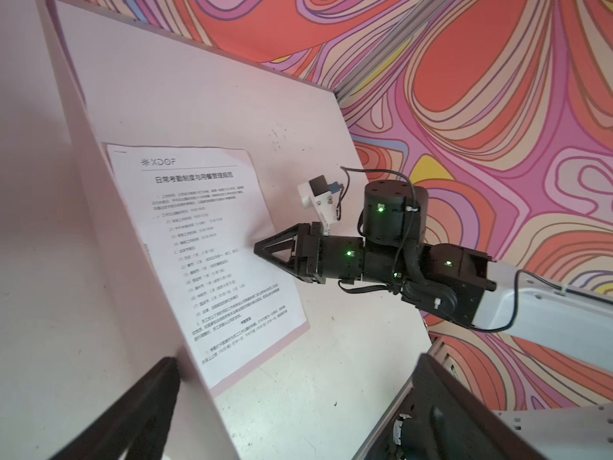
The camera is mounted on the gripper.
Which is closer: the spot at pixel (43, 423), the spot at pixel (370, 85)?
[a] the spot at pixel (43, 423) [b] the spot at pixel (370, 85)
[a]
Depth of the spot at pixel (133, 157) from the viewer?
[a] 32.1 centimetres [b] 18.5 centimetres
[a]
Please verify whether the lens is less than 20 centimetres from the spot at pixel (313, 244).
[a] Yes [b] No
[b]
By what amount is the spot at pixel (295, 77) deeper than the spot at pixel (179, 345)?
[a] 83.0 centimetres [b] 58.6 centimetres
[b]
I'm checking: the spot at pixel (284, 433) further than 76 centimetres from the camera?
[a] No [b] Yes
[a]
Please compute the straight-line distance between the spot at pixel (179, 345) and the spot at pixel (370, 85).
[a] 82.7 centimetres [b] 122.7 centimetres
[a]
